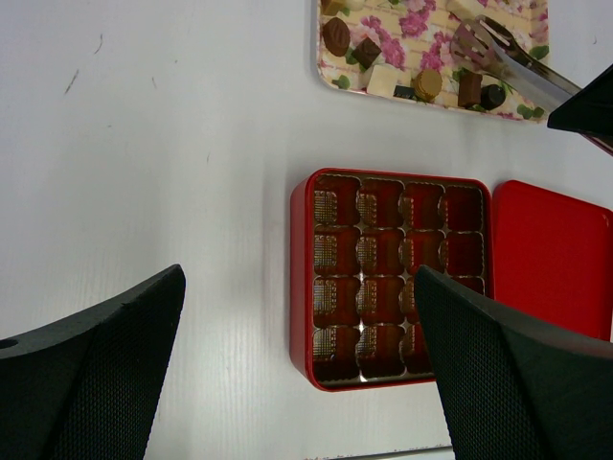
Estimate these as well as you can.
Looking at this photo, what's the depth of the spot at [214, 212]?
0.336m or so.

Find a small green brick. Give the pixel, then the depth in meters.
This image doesn't seem to have a small green brick in it.

Please identify which of the spot at [402, 434] and the red box at [300, 278] is nearest the camera.
Closer: the red box at [300, 278]

